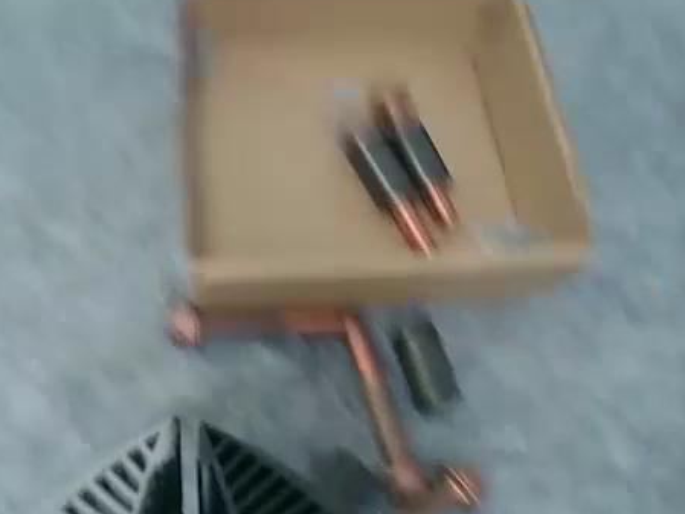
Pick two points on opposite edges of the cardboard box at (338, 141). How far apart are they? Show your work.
Real span ~ 16.1 cm
Edge pixels: (187, 144), (567, 138)
Span in pixels = sqrt((567 - 187)**2 + (144 - 138)**2) = 380 px
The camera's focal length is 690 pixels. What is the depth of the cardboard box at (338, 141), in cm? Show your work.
Distance from the camera = focal length * real span / span in pixels = 690 * 16.1 / 380 = 29.2 cm
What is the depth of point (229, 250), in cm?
29.1
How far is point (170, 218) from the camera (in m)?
0.296
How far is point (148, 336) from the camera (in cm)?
27.3
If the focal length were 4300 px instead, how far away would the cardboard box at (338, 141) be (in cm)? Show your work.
Distance from the camera = focal length * real span / span in pixels = 4300 * 16.1 / 380 = 182.2 cm
